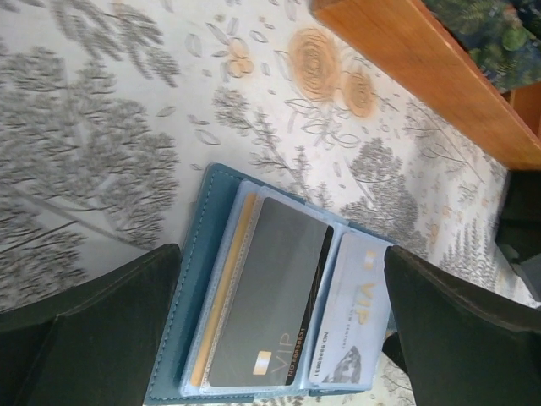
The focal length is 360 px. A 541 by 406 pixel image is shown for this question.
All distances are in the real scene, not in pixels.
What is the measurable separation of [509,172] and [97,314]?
0.45 m

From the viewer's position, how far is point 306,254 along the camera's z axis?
0.18 metres

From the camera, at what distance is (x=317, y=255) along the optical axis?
18.9 cm

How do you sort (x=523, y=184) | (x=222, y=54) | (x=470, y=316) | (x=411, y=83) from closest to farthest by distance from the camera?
(x=470, y=316), (x=222, y=54), (x=411, y=83), (x=523, y=184)

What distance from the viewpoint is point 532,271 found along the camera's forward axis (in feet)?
1.21

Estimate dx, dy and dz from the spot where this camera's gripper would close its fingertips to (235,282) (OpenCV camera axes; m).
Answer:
(-0.020, 0.014, 0.010)

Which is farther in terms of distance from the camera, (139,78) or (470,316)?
(139,78)

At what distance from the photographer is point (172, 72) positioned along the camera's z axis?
5.85 inches

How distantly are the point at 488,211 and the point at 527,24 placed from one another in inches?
8.34

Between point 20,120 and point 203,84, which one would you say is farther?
point 203,84

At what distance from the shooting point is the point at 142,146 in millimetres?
143

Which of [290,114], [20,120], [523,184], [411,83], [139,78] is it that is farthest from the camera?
[523,184]

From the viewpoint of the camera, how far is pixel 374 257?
0.22m

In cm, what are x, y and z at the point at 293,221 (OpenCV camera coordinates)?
(1.1, 0.9, 17.6)

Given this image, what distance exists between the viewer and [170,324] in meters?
0.15

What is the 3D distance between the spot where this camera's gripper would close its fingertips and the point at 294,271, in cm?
3.5

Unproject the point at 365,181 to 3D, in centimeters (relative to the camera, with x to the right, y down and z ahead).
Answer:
(6.2, -1.4, 23.3)

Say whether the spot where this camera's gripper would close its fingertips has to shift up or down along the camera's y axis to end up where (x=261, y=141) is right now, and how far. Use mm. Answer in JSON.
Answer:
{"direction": "up", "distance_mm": 50}

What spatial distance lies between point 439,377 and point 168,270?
97 mm

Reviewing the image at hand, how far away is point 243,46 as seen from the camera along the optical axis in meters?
0.17

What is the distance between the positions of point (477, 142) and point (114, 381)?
35.3 centimetres

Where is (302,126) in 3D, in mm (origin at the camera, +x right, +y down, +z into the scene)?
(17, -41, 195)

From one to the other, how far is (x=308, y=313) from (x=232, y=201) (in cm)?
7.3

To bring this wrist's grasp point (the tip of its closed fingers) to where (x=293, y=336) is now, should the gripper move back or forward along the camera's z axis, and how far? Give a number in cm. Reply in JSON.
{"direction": "forward", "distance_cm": 3.3}

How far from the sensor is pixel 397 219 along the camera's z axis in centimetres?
26.1

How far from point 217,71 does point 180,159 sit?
0.141 feet

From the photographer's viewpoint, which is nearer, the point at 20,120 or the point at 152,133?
the point at 20,120
